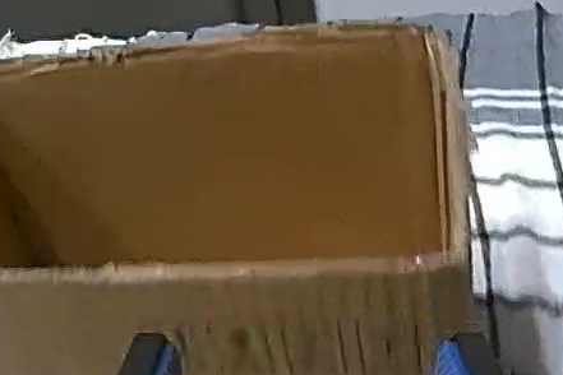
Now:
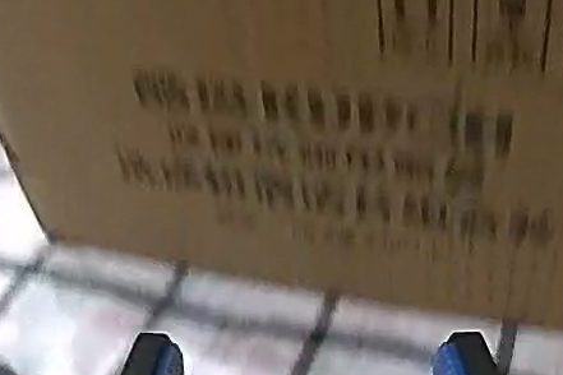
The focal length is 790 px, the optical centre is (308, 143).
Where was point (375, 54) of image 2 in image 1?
hidden
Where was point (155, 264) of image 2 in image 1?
out of view
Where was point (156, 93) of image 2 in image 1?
out of view
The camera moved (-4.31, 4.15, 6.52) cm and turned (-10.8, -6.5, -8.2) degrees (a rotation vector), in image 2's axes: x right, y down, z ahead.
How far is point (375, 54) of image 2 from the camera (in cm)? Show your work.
Match in image 1: hidden, so can't triangulate
Depth: about 18.4 cm
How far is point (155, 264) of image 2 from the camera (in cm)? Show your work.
Match in image 1: out of view, so can't triangulate
Depth: about 28.6 cm
